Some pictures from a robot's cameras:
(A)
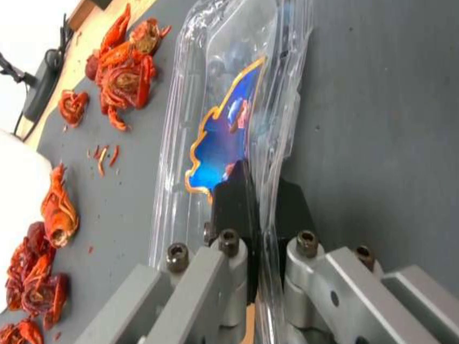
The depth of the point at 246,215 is 0.103 m.
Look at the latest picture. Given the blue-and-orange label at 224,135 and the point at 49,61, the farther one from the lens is the point at 49,61.
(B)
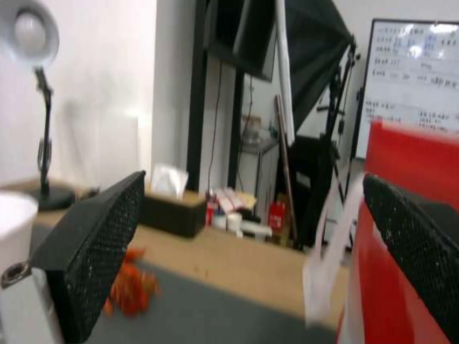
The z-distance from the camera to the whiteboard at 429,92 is 2.044 m.
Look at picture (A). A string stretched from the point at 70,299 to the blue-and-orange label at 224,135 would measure 0.231 m.
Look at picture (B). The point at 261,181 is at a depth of 2.036 m.
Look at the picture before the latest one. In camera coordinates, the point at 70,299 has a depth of 0.272 m.
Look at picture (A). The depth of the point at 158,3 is 0.339 m.
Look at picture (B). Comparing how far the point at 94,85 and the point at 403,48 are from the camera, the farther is the point at 403,48.
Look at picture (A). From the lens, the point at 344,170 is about 0.131 m away.
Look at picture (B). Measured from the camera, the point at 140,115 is 0.847 m away.
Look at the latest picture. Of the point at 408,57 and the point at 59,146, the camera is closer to the point at 59,146.
